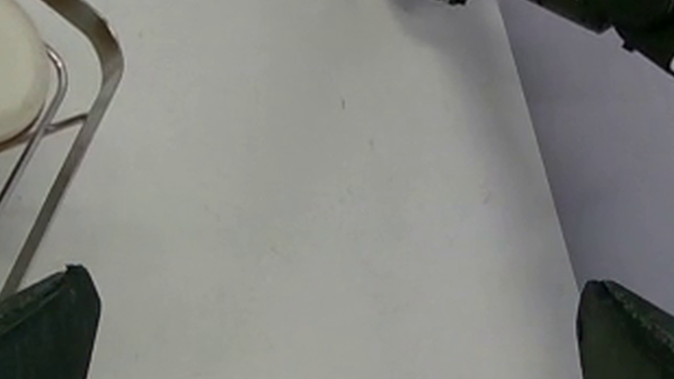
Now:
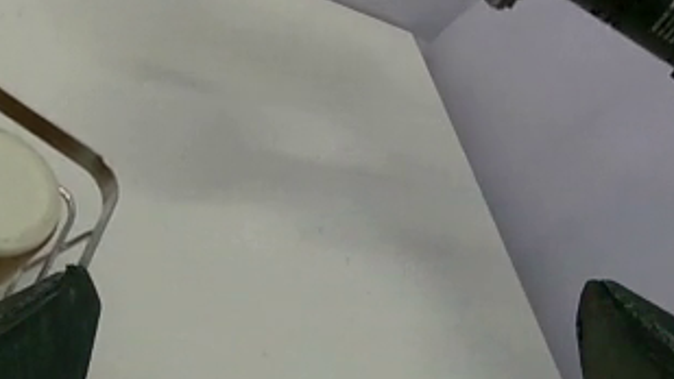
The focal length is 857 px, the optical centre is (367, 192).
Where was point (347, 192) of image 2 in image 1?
[376, 65]
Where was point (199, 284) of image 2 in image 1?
[205, 164]
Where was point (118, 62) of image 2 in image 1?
out of view
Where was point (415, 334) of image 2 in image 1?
[433, 231]
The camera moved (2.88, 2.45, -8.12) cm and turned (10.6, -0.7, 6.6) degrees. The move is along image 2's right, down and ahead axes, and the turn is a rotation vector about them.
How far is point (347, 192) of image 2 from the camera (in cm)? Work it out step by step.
Same point in image 1: (376, 65)
Lens distortion: small
With the camera's turn undone = (376, 65) rotated by (-10.6, 0.7, -6.6) degrees = (381, 223)
Parallax in x = 381 - 347 = 34 px
Pixels from centre = 381 - 367 = 14 px
Depth = (focal length * move right - pixels from centre * move ahead) / parallax = (857 * 2.88 - 14 * (-8.12)) / 34 = (2468.16 - (-113.68)) / 34 = 2581.84 / 34 = 75.9 cm
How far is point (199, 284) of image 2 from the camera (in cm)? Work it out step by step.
Same point in image 1: (205, 164)
Lens distortion: small
With the camera's turn undone = (205, 164) rotated by (-10.6, 0.7, -6.6) degrees = (221, 342)
Parallax in y = 342 - 284 = 58 px
Pixels from centre = 342 - 192 = 150 px
Depth = (focal length * move down - pixels from centre * move ahead) / parallax = (857 * 2.45 - 150 * (-8.12)) / 58 = (2099.65 - (-1218)) / 58 = 3317.65 / 58 = 57.2 cm
